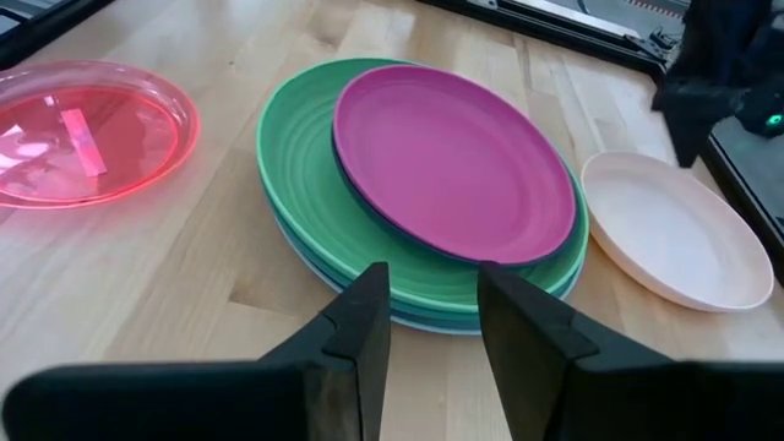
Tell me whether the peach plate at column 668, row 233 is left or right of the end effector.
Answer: right
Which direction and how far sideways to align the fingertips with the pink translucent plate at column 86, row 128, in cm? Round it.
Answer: left: 24 centimetres
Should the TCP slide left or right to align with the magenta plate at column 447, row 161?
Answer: right
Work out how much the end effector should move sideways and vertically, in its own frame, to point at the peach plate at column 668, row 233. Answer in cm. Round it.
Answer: right: 26 centimetres, then down: 9 centimetres
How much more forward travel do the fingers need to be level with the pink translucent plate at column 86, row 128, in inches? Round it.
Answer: approx. 8 inches
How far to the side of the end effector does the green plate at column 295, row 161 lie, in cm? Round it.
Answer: left: 8 centimetres
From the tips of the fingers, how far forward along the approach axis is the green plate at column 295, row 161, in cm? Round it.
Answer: approx. 18 centimetres
